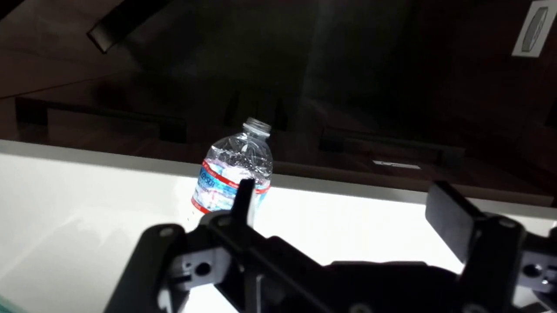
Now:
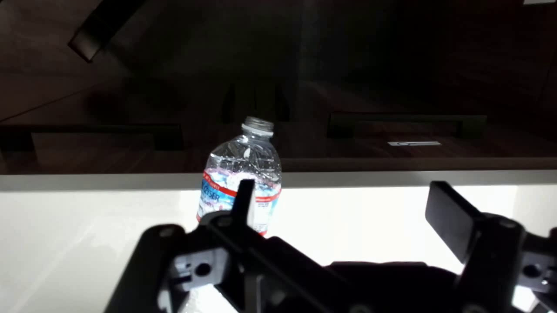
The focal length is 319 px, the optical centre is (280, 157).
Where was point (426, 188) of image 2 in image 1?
[400, 204]
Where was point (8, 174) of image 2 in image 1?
[24, 141]
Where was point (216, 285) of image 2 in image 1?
on the gripper
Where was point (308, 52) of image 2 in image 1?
[313, 72]
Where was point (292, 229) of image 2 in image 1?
[275, 226]
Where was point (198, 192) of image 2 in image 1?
[196, 179]
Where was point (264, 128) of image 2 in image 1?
[262, 129]
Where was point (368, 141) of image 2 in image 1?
[355, 158]
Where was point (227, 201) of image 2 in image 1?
[221, 188]
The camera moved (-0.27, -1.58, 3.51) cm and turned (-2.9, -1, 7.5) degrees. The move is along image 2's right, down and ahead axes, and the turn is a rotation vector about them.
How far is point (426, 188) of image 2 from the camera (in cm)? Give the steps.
Match in image 1: (400, 204)
Lens distortion: small
With the camera's turn undone = (400, 204) rotated by (2.9, 1, -7.5) degrees = (410, 172)
Parallax in x = 410 - 426 = -16 px
Pixels from centre = 410 - 280 = 130 px
Depth = (focal length * move right - pixels from centre * move ahead) / parallax = (319 * (-0.27) - 130 * 3.51) / (-16) = (-86.13 - 456.3) / (-16) = -542.43 / (-16) = 33.9 cm
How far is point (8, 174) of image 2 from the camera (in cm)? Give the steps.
Match in image 1: (24, 141)
Lens distortion: small
With the camera's turn undone = (24, 141) rotated by (2.9, 1, -7.5) degrees = (32, 158)
Parallax in x = 32 - 8 = 24 px
Pixels from centre = 32 - 280 = -248 px
Depth = (focal length * move right - pixels from centre * move ahead) / parallax = (319 * (-0.27) - (-248) * 3.51) / 24 = (-86.13 - (-870.48)) / 24 = 784.35 / 24 = 32.7 cm
